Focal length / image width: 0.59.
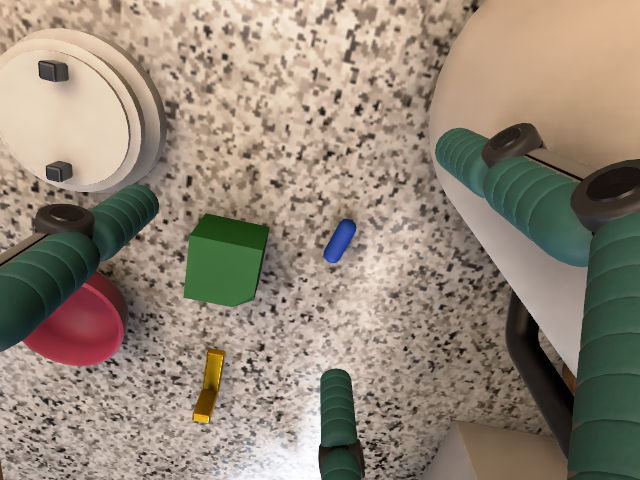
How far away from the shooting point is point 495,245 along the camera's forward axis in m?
0.168

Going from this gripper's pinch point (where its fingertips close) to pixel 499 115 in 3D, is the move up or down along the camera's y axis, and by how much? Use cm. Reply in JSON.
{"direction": "up", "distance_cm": 5.6}

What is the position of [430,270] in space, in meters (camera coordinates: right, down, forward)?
(0.091, 0.025, 0.318)

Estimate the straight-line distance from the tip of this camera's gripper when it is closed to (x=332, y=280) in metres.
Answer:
0.159

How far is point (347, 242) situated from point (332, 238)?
0.012 meters

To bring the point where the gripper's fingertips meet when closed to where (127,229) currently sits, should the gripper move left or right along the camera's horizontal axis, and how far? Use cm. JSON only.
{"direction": "left", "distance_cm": 6.0}

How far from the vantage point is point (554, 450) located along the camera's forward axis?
15.23 inches

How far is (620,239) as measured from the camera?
0.061 metres

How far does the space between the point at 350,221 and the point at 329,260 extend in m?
0.035

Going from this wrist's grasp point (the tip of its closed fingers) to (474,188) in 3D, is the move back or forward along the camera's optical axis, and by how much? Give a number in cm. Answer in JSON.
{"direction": "back", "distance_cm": 5.2}

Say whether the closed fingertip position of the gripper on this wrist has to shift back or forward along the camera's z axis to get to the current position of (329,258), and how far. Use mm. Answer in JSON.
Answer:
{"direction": "forward", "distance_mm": 132}

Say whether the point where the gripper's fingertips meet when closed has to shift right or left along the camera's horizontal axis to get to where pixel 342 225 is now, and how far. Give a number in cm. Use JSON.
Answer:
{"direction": "right", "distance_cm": 2.1}

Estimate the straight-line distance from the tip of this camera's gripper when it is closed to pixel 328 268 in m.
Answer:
0.152

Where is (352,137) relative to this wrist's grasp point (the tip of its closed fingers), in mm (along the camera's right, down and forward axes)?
(27, -79, 105)

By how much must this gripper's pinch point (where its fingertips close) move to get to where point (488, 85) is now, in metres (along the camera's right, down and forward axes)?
(0.078, -0.074, 0.002)

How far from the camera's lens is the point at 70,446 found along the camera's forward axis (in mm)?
414

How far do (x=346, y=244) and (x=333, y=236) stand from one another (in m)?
0.012

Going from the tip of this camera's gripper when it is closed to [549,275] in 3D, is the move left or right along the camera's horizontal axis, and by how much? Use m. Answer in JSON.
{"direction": "right", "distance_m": 0.075}

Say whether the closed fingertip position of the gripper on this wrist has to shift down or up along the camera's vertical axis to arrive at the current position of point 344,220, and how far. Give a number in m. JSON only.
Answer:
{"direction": "up", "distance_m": 0.021}

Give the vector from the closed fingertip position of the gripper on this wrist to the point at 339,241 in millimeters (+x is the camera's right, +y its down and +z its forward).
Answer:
(19, -6, 125)
